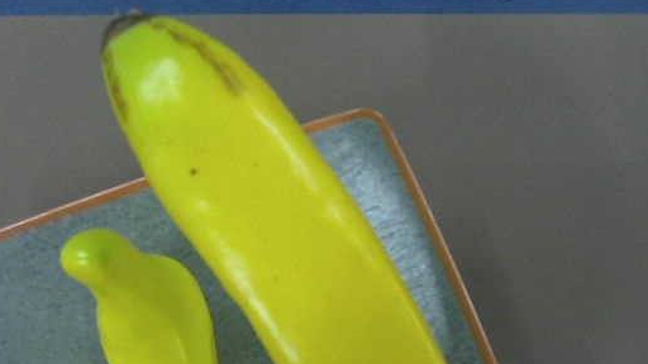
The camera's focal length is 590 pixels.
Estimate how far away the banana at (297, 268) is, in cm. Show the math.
True span ≈ 3.5 cm
Endpoints: (238, 303), (370, 226)
Apparent span = √((370 - 238)² + (303 - 226)²) = 153 px
Distance = focal length · true span / apparent span = 590 · 3.5 / 153 = 13.5 cm
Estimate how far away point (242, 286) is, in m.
0.131
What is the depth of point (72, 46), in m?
0.274
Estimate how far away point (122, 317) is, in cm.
17.2
